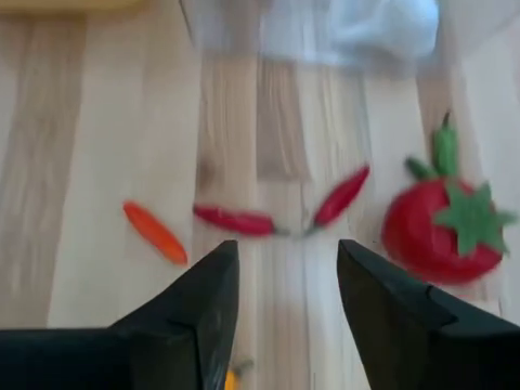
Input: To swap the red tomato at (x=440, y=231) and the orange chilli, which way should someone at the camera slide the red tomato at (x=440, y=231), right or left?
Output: left
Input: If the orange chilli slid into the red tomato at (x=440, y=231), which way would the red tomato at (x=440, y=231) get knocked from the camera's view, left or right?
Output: right
